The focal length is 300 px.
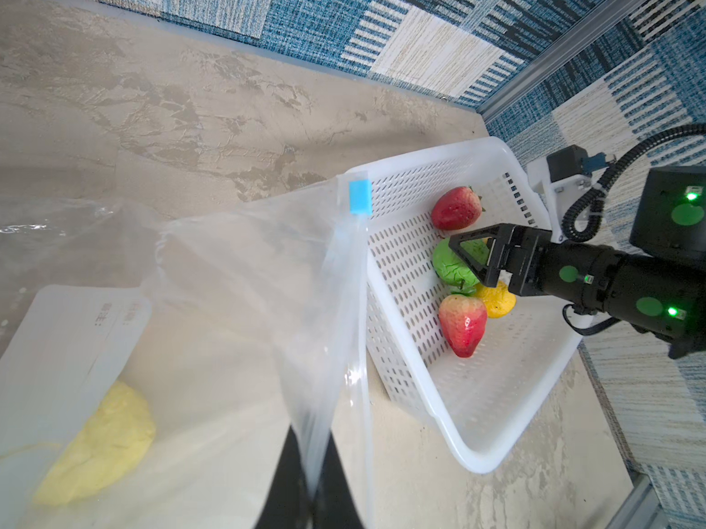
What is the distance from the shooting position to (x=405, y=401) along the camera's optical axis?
12.64 inches

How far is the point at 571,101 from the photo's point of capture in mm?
654

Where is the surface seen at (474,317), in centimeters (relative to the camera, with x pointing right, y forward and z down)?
(14.4, 40.0, 6.0)

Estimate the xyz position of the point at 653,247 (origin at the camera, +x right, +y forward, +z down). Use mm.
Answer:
(232, 275, -13)

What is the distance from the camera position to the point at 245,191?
1.079ft

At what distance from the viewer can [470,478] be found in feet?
1.281

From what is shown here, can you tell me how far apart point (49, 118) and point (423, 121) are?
0.548 m

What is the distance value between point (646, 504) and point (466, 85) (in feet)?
2.528

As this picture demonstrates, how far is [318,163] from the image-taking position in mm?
404

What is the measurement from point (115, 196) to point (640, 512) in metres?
0.862

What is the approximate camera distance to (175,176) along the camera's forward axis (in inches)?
11.34

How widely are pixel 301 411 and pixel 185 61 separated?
1.341ft

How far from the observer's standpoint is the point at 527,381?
0.346 m

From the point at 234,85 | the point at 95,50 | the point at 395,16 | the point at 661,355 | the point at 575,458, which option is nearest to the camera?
the point at 95,50

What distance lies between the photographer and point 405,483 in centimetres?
33.7

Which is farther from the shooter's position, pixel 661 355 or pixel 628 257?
pixel 661 355

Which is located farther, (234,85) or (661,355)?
(661,355)

